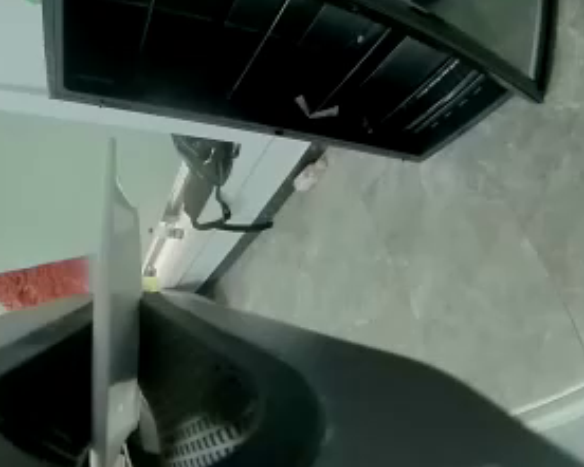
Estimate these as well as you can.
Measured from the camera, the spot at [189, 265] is 82.5 in away.
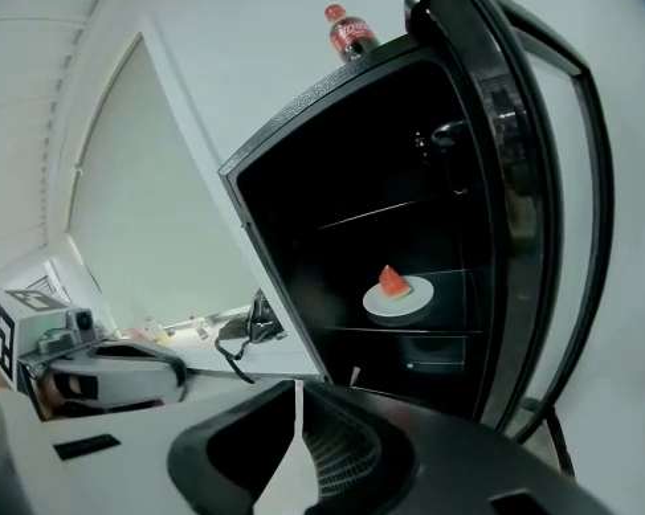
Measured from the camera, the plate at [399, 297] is 17.0 in away.
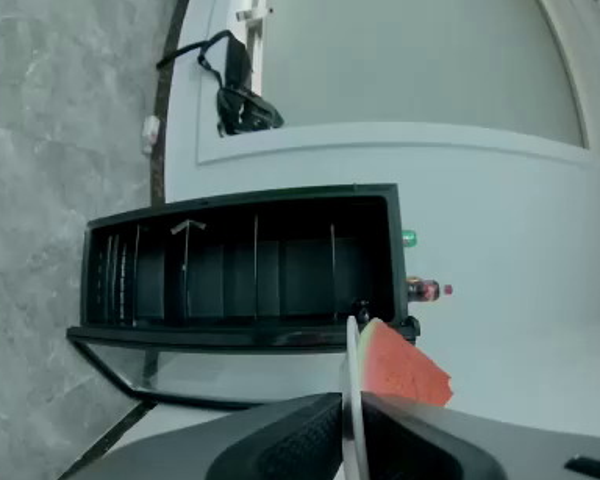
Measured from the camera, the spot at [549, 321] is 27.6 in away.
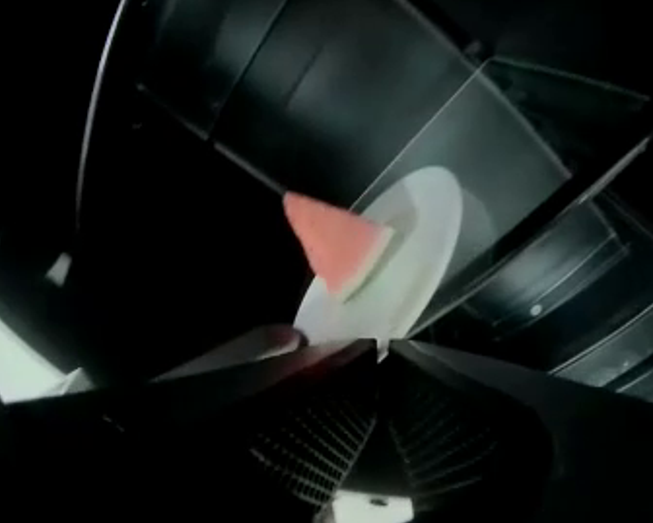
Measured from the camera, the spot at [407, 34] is 9.3 in away.
